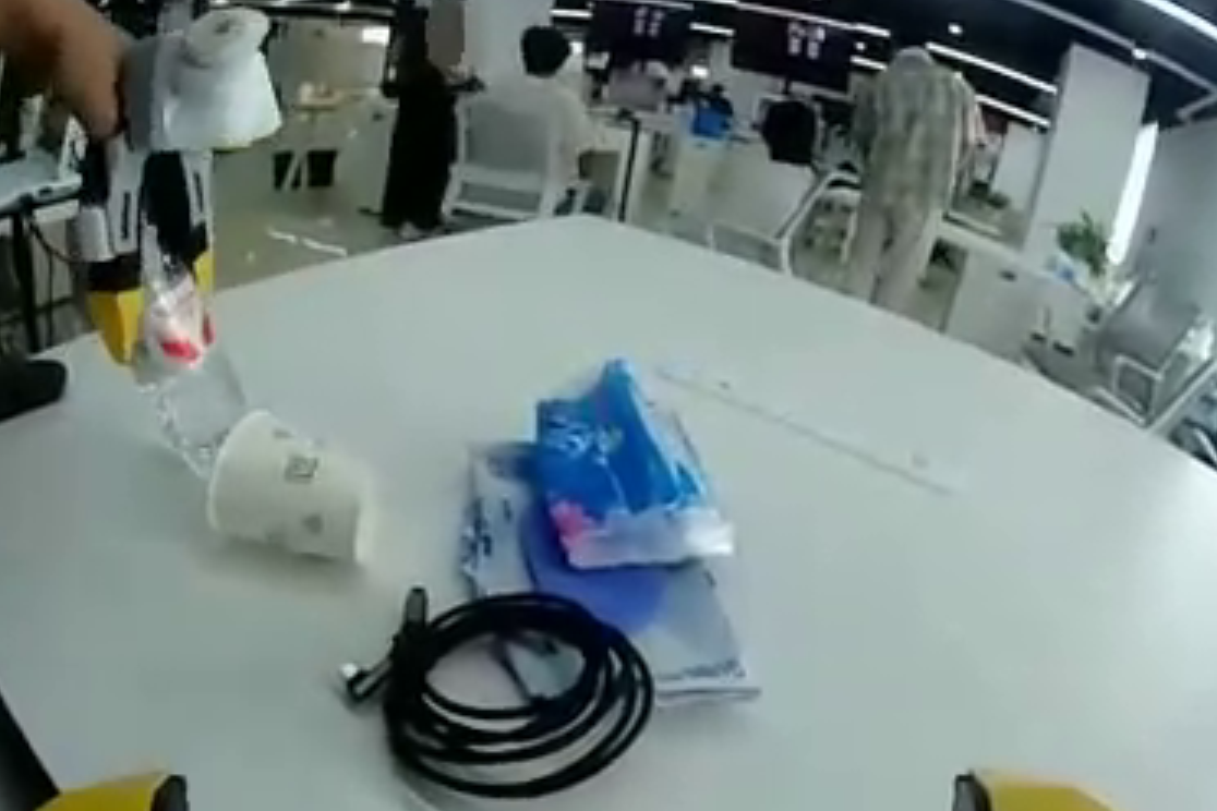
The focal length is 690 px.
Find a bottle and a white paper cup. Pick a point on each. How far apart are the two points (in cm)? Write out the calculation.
Bottle: pixel (181, 367), depth ≈ 35.9 cm
White paper cup: pixel (282, 492), depth ≈ 32.0 cm
Offset in the image plane ≈ 11.5 cm
Depth offset = 35.9 - 32.0 = 3.9 cm
Distance = √(offset in the image plane² + depth offset²) = √(11.5² + 3.9²) = 12.1 cm
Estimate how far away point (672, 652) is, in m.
0.322
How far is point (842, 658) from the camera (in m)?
0.344
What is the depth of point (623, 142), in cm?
352.4
